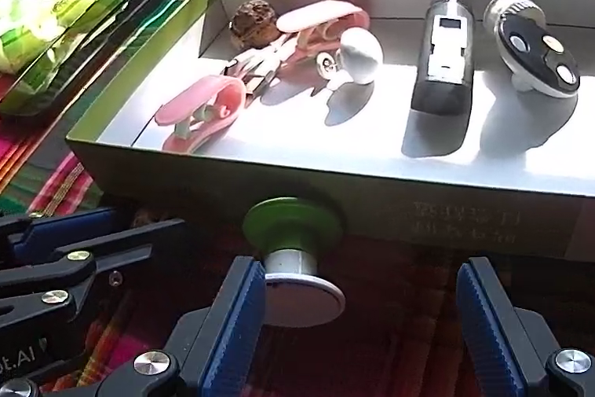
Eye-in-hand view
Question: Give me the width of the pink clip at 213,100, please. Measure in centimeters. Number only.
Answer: 2.4

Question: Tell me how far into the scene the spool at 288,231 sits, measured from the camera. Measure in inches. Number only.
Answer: 5.8

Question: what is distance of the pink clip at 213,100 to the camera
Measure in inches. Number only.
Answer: 8.6

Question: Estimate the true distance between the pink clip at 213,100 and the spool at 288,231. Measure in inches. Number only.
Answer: 3.8

